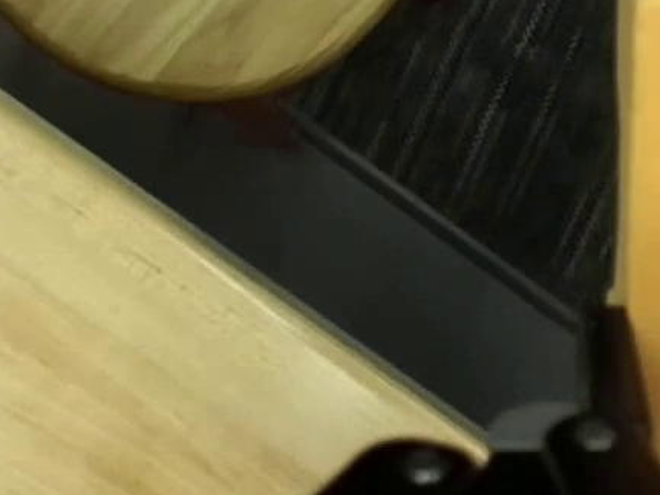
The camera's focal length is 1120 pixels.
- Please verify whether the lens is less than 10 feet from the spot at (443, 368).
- Yes.
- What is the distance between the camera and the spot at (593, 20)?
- 4.8 feet.
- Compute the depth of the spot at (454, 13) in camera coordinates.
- 4.8 feet.
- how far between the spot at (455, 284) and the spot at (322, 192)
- 0.7 feet.
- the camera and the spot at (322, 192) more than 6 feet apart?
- No.
